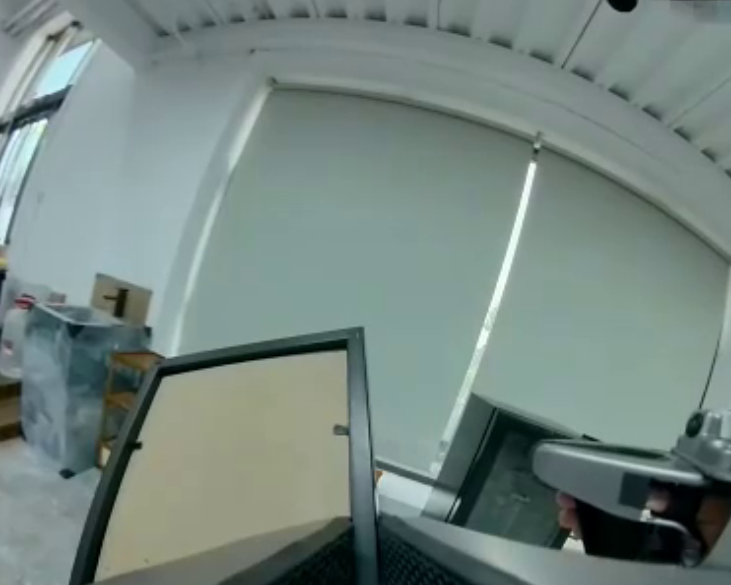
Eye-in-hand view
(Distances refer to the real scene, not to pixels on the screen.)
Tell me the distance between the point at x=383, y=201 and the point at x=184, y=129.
Around 140.3 centimetres.
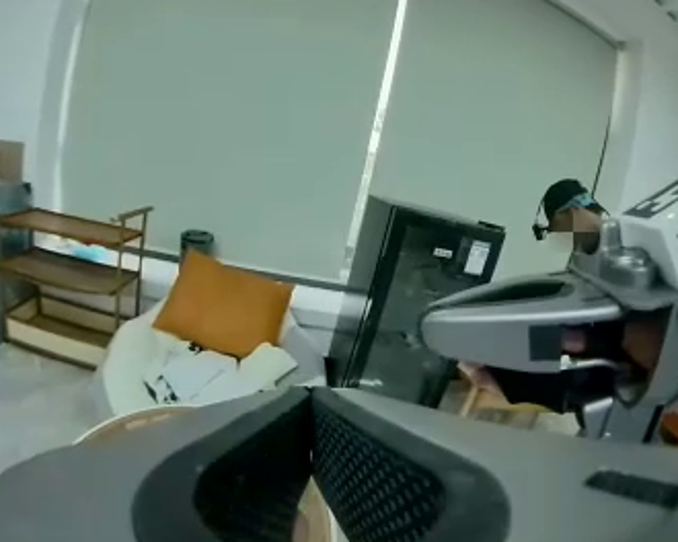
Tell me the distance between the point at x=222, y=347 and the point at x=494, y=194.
Around 174.1 centimetres.
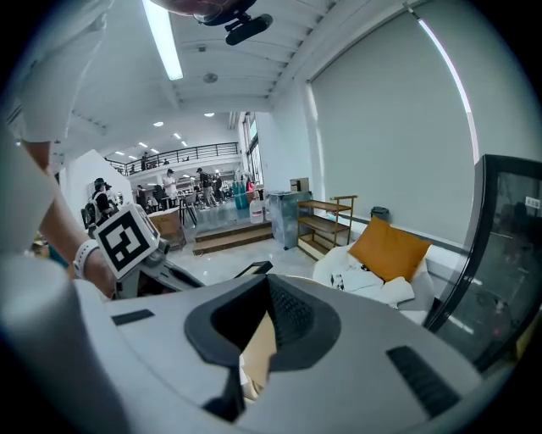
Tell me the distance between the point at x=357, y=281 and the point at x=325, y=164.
Around 157.2 centimetres.
